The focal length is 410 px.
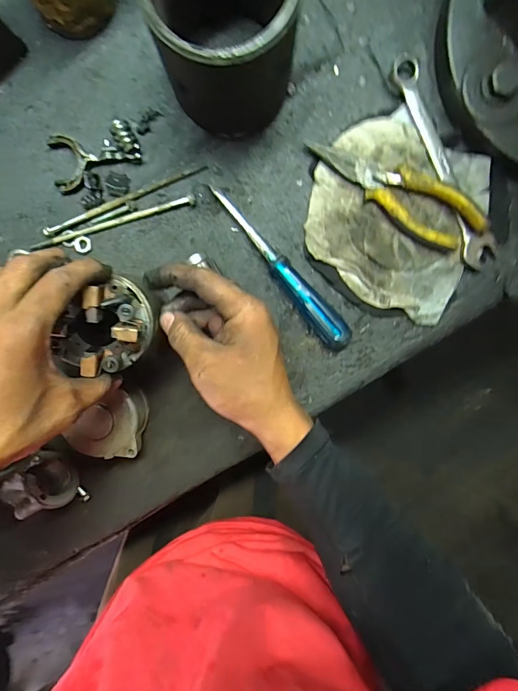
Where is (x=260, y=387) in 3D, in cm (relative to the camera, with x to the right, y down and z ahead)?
(0.1, 2.9, 28.3)

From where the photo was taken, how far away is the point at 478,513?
1.390 meters

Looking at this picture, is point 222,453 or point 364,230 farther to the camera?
point 222,453

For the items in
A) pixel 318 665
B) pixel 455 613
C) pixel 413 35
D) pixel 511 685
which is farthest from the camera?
pixel 413 35

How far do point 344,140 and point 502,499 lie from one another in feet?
4.768

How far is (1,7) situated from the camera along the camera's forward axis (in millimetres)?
377

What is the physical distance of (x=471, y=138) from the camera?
14.86 inches

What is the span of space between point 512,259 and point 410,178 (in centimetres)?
13.3

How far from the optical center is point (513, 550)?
1.392 m

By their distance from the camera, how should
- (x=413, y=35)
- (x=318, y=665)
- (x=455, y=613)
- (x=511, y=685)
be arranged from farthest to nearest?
(x=413, y=35)
(x=318, y=665)
(x=455, y=613)
(x=511, y=685)

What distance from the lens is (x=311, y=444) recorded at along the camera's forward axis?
290 mm

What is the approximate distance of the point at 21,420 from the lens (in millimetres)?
243

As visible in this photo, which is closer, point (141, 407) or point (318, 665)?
point (318, 665)

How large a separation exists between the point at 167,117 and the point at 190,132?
2.5 centimetres

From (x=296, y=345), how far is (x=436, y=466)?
3.854 feet

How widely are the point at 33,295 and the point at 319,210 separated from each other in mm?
263

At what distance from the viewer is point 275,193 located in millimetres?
399

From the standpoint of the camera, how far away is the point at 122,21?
1.249 ft

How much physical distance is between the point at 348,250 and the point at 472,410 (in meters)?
1.182

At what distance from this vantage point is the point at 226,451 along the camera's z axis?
437 millimetres

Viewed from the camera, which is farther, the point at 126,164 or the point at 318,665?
the point at 126,164

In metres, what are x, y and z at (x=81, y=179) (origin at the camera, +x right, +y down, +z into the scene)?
(-0.168, -0.157, 0.385)

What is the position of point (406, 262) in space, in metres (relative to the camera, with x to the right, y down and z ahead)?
(0.141, -0.079, 0.389)
